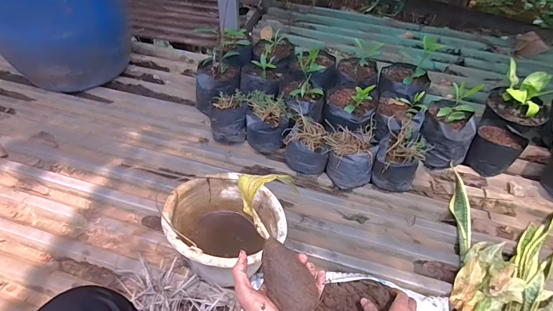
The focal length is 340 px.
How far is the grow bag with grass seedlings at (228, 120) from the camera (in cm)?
106.4
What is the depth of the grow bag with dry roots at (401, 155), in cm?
97.2
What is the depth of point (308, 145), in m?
0.959
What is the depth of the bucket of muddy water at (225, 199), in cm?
75.5
